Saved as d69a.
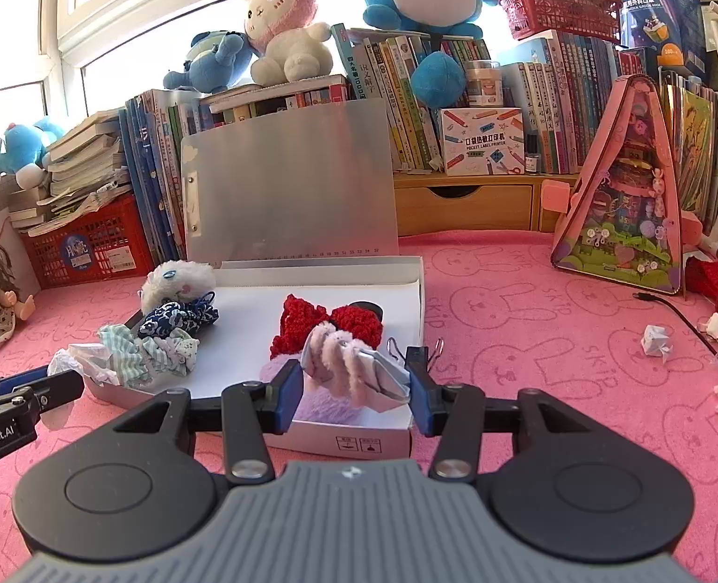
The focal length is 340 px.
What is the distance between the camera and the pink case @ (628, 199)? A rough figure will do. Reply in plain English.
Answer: The depth is 299mm.
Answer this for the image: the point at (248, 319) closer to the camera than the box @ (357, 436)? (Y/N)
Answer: N
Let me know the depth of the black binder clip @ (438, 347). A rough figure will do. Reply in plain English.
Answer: The camera is 293mm from the black binder clip @ (438, 347).
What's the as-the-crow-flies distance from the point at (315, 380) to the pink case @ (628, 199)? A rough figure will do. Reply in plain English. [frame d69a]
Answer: Looks like 389mm.
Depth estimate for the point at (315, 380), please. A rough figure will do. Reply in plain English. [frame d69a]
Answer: I'd say 141mm.
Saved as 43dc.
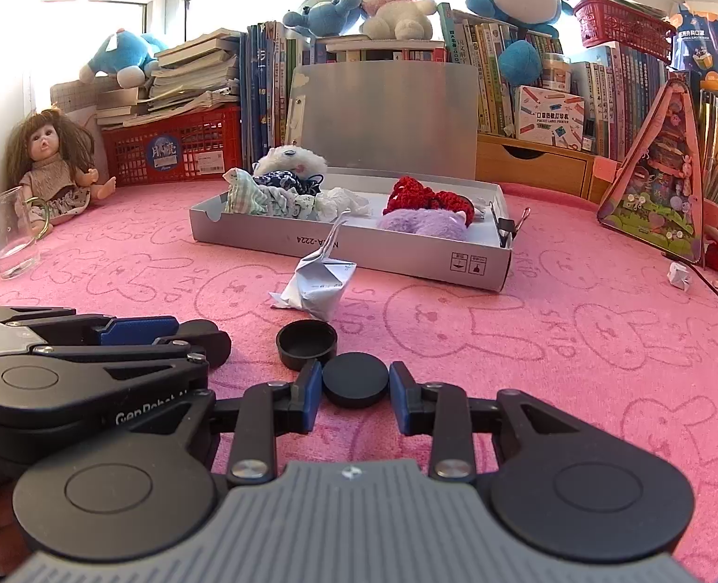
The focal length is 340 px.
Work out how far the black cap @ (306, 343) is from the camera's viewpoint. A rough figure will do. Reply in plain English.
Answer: Around 194mm.
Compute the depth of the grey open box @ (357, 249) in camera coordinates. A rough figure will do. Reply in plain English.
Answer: The depth is 273mm.
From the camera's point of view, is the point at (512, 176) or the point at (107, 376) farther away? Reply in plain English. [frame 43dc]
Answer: That's the point at (512, 176).
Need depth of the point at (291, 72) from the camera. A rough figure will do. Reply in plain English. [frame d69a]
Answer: About 423mm from the camera.
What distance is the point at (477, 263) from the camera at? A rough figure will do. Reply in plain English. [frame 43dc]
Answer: Looks like 244mm.
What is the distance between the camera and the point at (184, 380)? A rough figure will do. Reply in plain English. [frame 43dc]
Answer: It's roughly 98mm from the lens.
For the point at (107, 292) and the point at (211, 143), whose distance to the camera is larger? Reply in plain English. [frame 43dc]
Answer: The point at (211, 143) is the more distant one.
